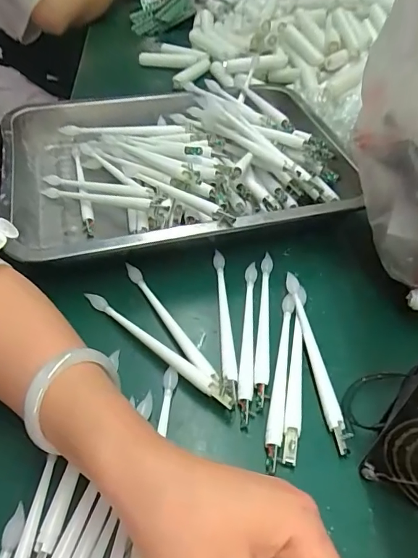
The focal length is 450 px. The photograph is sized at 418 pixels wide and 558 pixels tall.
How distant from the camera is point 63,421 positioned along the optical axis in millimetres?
223

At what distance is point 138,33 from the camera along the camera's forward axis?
0.76m

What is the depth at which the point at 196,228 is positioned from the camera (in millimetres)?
386

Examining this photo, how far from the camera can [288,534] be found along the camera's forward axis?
18.2 cm

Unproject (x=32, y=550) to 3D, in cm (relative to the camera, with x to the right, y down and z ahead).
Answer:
(-10.1, 15.5, 24.8)

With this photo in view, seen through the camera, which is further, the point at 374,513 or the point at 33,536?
the point at 374,513

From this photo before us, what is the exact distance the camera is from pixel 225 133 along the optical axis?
0.49 meters

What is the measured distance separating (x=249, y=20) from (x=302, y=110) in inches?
11.16

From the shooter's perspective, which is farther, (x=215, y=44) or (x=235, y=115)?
(x=215, y=44)

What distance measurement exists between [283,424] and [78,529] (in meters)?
0.15

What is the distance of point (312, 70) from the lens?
59.9cm

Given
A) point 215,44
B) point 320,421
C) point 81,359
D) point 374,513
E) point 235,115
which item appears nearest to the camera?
point 81,359

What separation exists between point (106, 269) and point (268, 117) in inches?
9.25

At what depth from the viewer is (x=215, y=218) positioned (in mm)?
397

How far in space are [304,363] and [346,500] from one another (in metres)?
0.10

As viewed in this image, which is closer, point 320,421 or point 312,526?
point 312,526

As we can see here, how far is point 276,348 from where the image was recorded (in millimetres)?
362

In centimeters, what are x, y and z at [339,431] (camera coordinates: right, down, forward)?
(8.9, 10.4, 30.7)

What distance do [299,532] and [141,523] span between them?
0.215ft

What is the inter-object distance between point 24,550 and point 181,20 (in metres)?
0.73

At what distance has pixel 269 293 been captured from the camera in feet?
1.33

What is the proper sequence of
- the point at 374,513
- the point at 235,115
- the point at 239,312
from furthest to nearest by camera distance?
the point at 235,115 → the point at 239,312 → the point at 374,513

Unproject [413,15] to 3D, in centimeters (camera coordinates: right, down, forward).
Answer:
(9.4, -12.1, 22.0)
